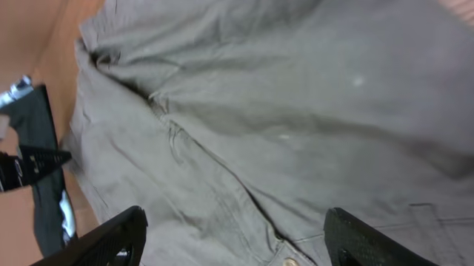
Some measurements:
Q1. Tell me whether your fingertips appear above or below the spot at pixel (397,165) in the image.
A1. below

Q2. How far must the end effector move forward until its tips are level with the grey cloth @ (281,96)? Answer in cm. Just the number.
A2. 14.0

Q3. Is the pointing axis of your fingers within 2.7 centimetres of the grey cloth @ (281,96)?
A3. no

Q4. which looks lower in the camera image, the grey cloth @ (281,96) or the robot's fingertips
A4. the robot's fingertips

